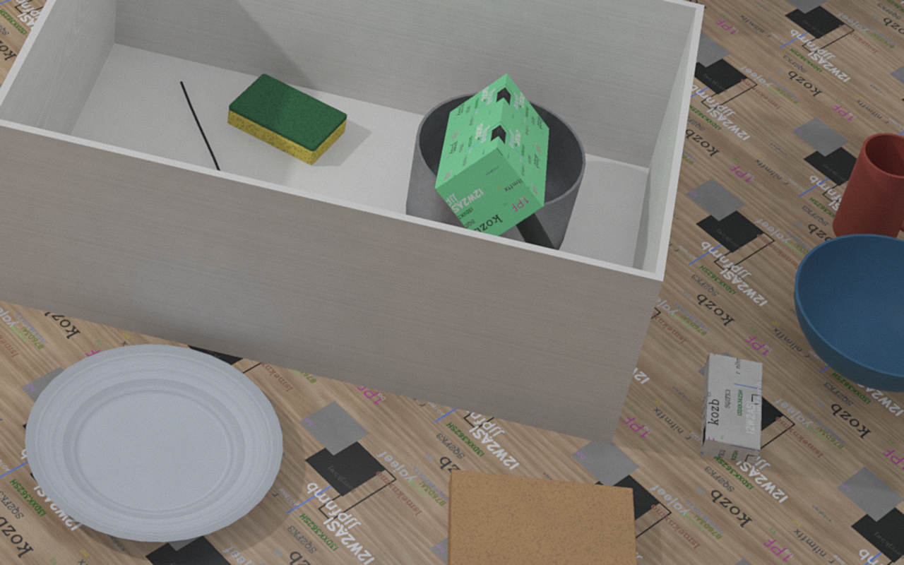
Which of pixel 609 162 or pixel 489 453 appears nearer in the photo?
pixel 489 453

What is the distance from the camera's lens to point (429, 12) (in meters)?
2.118

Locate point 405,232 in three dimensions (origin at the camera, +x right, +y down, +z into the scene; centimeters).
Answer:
(-4.0, -4.3, 179.2)

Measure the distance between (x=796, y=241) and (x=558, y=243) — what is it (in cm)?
26.7

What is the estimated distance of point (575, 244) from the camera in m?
2.111

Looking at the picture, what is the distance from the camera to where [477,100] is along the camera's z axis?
204.5cm

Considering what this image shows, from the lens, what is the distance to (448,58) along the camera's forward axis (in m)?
2.154

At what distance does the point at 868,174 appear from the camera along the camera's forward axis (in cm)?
211.0

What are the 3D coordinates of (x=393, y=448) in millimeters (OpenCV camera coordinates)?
(-54, 151, 1891)

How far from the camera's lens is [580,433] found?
193.0 cm

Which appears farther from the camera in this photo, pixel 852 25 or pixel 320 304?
pixel 852 25

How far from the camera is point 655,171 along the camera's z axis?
6.852 ft

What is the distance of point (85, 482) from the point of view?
5.917 ft

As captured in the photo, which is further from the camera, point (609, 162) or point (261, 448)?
point (609, 162)

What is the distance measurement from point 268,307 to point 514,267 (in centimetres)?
24.0

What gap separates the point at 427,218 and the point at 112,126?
1.141 feet

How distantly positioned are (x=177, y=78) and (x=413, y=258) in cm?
50.1
